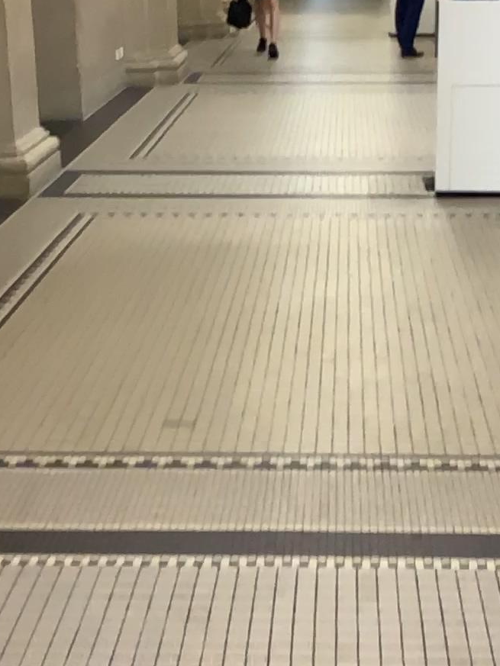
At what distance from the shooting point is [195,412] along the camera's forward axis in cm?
368

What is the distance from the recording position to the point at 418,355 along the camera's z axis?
4087 millimetres

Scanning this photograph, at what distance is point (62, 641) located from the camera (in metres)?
2.57

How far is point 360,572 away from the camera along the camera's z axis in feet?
9.14

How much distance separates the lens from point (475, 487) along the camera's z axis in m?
3.16

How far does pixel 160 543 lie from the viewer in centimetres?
293

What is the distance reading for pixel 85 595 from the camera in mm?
2724
